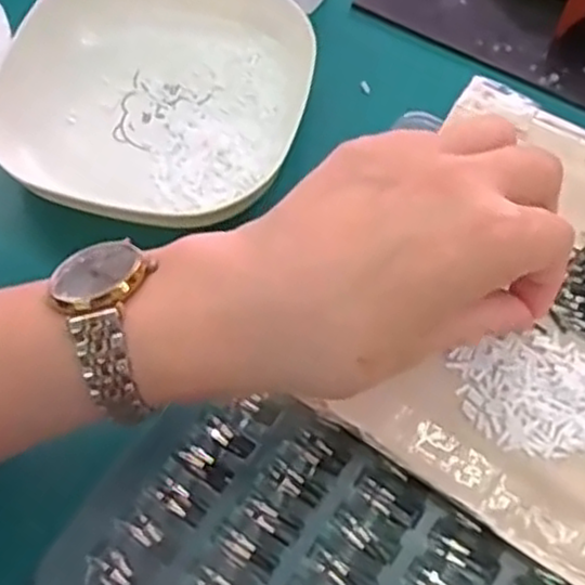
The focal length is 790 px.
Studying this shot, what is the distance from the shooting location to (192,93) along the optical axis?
383 millimetres

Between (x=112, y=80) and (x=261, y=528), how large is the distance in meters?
0.224

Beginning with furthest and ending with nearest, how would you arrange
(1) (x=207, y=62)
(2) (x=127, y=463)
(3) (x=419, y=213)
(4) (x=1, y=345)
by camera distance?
(1) (x=207, y=62) → (2) (x=127, y=463) → (4) (x=1, y=345) → (3) (x=419, y=213)

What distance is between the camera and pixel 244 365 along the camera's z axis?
23.3cm

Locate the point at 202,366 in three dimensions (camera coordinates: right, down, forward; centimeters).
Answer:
(-2.7, 2.1, 23.4)

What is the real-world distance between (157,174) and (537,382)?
188 mm

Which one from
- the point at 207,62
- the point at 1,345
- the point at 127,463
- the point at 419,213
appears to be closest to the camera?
the point at 419,213

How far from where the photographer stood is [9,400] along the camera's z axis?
277 millimetres

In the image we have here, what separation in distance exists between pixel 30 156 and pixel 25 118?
27 millimetres

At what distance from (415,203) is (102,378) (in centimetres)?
10.6

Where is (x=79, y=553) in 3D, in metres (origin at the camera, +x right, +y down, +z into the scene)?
(-0.075, 0.091, 0.284)

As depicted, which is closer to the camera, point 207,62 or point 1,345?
point 1,345

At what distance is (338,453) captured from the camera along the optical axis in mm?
304

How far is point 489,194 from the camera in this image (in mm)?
239

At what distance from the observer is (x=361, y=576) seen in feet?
0.954

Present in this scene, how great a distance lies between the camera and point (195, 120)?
0.374 metres

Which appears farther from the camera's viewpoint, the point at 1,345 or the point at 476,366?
the point at 476,366

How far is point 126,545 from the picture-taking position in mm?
291

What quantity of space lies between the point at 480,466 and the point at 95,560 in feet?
0.460

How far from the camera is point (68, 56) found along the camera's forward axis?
377mm

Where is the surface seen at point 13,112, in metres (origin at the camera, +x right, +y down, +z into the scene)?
(-0.129, -0.083, 0.354)

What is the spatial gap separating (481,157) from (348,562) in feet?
0.494

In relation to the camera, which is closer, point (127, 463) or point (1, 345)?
point (1, 345)
